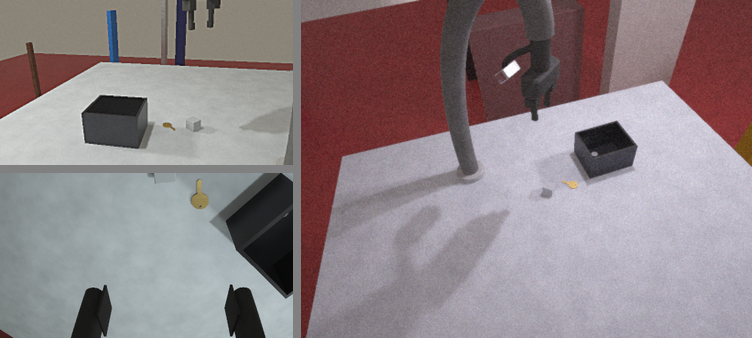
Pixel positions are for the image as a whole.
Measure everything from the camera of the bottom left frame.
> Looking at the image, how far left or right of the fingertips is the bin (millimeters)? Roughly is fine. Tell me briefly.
219 mm to the right, more or less.
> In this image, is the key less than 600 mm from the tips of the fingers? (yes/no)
Yes.
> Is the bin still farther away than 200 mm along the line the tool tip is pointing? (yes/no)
Yes.
